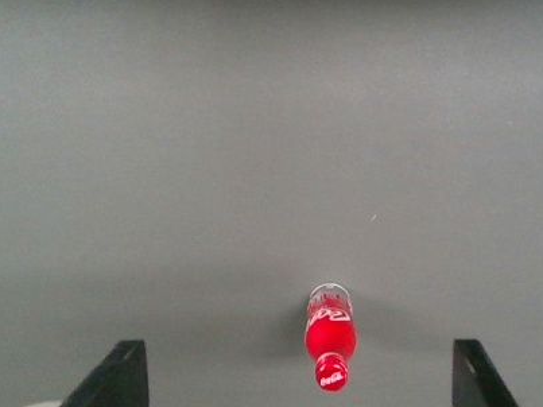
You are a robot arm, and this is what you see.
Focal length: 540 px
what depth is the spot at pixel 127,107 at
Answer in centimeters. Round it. About 63 cm.
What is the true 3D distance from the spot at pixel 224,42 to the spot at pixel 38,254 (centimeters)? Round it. About 33 cm.
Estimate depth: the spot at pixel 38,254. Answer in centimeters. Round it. About 66 cm.
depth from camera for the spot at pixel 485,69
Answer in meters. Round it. About 0.58 m.
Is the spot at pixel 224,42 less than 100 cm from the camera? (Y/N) Y.
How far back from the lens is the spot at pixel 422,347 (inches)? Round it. About 25 in.
